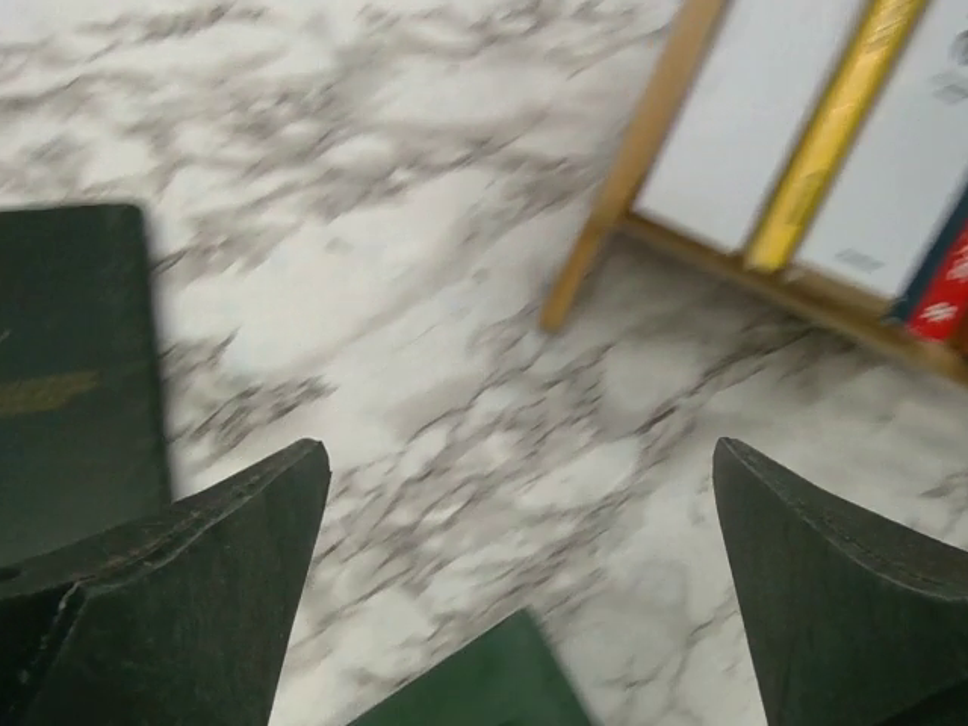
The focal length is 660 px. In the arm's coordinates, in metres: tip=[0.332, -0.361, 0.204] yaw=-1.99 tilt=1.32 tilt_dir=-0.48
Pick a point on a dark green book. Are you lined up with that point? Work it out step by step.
Dark green book: pixel (34, 434)
Going straight down, the gripper lands at: (438, 571)
Gap right in the image ≈ -0.175 m
Gap up in the image ≈ 0.047 m
Image right, in the arm's axes = (cos(yaw), sin(yaw)) = (cos(-1.99), sin(-1.99)) = (-0.407, -0.913)
Image up, in the arm's axes = (-sin(yaw), cos(yaw)) = (0.913, -0.407)
Move = gap right × image right + gap up × image up = -0.175 × (-0.407, -0.913) + 0.047 × (0.913, -0.407) = (0.114, 0.141) m
New position = tip + move = (0.332, -0.361) + (0.114, 0.141) = (0.446, -0.220) m
Distance to move = √(0.114² + 0.141²) = 0.181 m
Lined up (within 0.02 m)? 0.181 ≥ 0.02, so no
